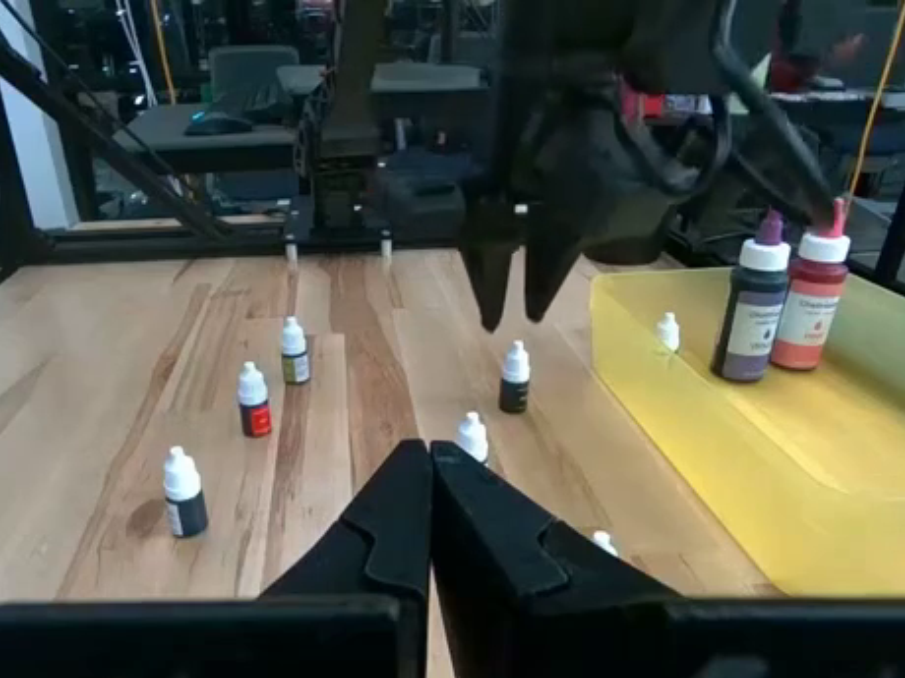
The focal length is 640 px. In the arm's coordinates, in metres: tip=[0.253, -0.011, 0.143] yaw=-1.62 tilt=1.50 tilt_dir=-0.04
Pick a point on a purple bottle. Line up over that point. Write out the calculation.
Purple bottle: at (758, 278)
Where the gripper would land: below the picture
Gap right in the picture ≈ 0.244 m
Gap up in the picture ≈ 0.312 m
Picture right, in the arm's axes = (cos(yaw), sin(yaw)) = (cos(-1.62), sin(-1.62)) = (-0.049, -0.999)
Picture up, in the arm's axes = (-sin(yaw), cos(yaw)) = (0.999, -0.049)
Move = gap right · picture right + gap up · picture up = 0.244 · (-0.049, -0.999) + 0.312 · (0.999, -0.049) = (0.300, -0.259) m
Goal = tip + move = (0.253, -0.011) + (0.300, -0.259) = (0.553, -0.270) m
Distance to move = √(0.300² + (-0.259)²) = 0.396 m
Lined up already (within 0.02 m)? 0.396 ≥ 0.02, so no
